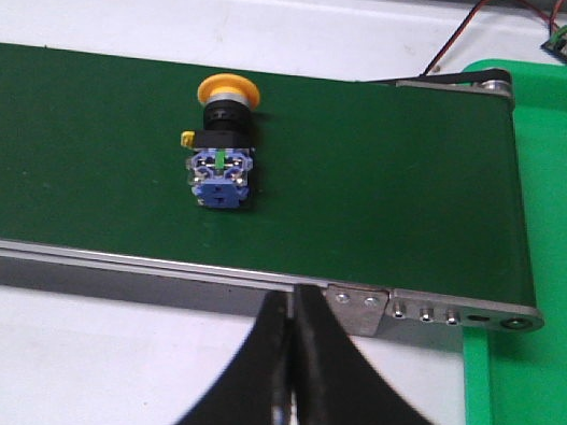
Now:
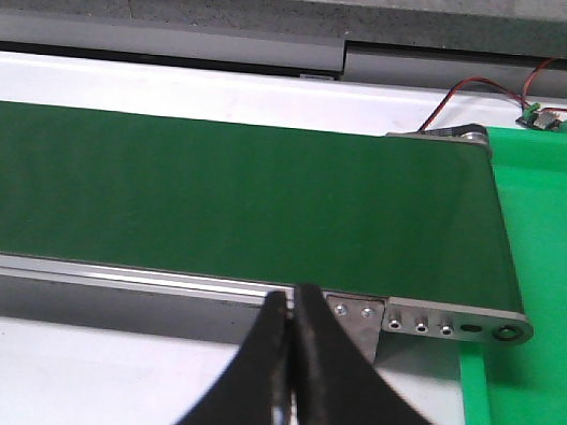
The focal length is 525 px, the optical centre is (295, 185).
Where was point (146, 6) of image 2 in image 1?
out of view
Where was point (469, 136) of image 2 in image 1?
[491, 84]
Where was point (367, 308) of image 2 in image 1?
[370, 297]
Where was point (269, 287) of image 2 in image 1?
[269, 279]
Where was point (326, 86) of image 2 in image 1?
[330, 0]
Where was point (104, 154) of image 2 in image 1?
[80, 110]
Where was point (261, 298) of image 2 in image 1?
[259, 286]
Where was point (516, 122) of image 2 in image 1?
[542, 47]
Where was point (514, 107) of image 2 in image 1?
[542, 27]
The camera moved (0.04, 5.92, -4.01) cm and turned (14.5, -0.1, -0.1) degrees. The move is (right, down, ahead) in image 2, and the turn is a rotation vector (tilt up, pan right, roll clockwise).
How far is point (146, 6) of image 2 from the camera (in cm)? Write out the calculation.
In image 1: out of view, so can't triangulate
Depth by eye ~ 50.7 cm
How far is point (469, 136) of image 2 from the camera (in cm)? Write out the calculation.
In image 1: (491, 84)
Lens distortion: small
With the camera's turn undone = (491, 84) rotated by (-14.5, 0.1, 0.1) degrees = (489, 218)
Parallax in y = 218 - 136 = 82 px
Pixels from centre = 218 - 185 = 33 px
Depth = (focal length * move down - pixels from centre * move ahead) / parallax = (525 * 5.92 - 33 * (-4.01)) / 82 = (3108 - (-132.33)) / 82 = 3240.33 / 82 = 39.5 cm
